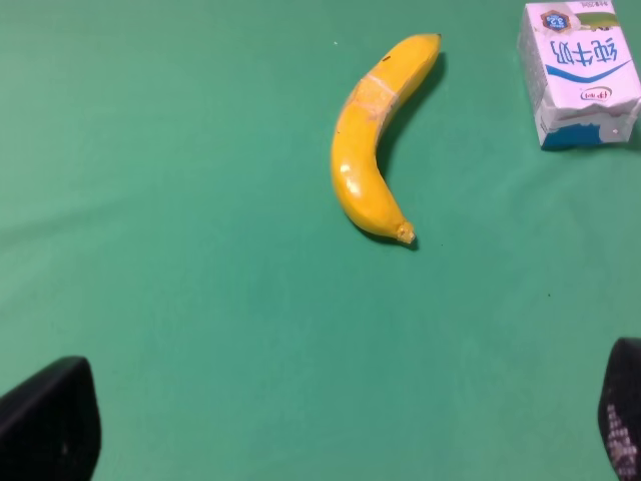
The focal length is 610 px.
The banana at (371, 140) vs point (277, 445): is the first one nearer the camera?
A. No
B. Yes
A. No
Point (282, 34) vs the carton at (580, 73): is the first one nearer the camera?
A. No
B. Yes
A. No
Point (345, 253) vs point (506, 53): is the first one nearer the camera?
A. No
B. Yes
B. Yes
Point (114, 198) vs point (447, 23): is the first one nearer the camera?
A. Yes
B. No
A. Yes
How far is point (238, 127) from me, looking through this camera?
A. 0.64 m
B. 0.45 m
B. 0.45 m
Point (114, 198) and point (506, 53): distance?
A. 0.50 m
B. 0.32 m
B. 0.32 m
